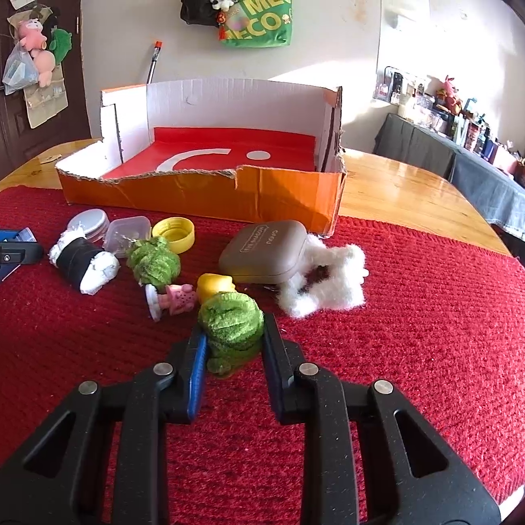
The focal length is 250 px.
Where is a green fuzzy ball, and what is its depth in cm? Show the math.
Position in the image: (232, 321)
Opposite edges: (207, 336), (263, 326)
Apparent size = √((263 − 207)² + (336 − 326)²) = 57 px
Actual size ≈ 2.4 cm
Depth = focal length × actual size / apparent size = 250 × 2.4 / 57 = 10.5 cm
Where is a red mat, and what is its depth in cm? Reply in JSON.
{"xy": [417, 323], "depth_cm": 12.6}
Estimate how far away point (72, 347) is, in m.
0.12
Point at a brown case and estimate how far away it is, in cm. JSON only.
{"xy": [264, 253], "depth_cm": 13.5}
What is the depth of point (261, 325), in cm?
10.2
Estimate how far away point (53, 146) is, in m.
1.09
